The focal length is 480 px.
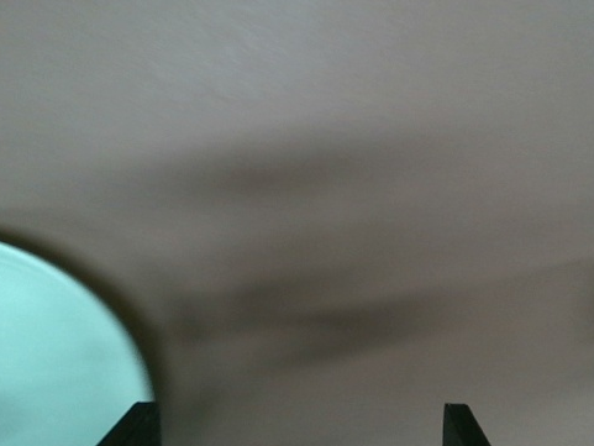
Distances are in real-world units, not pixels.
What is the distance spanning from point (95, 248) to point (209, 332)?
3.07 inches

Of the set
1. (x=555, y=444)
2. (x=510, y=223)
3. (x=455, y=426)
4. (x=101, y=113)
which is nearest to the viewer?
(x=455, y=426)

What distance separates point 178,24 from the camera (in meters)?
0.243

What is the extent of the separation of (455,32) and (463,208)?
0.098 m

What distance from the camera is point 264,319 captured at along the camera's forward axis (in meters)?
0.285

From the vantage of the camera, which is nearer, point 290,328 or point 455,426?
point 455,426

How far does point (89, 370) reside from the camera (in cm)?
27.2

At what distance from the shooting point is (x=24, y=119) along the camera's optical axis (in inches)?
9.75

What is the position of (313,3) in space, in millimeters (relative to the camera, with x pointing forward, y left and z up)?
(246, -8, 112)

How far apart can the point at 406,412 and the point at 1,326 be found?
24.4cm

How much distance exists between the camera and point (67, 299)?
259mm

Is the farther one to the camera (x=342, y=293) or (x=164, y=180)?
(x=342, y=293)

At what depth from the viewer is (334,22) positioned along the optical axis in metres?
0.249

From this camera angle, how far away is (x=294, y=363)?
0.961ft

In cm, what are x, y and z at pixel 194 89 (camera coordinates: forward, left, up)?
(25.1, 5.2, 6.8)

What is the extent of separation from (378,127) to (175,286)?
0.144 meters

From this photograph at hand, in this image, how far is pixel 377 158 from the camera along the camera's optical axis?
26.8cm

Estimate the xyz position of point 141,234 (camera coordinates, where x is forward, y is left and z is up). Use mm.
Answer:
(266, 84, -6)

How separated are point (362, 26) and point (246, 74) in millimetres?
66

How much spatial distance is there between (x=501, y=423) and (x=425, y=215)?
16.3 centimetres

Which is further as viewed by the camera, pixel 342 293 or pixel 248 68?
pixel 342 293

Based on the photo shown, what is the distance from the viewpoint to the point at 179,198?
0.864 ft

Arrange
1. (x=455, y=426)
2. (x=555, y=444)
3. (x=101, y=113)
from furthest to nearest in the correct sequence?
(x=555, y=444) → (x=101, y=113) → (x=455, y=426)
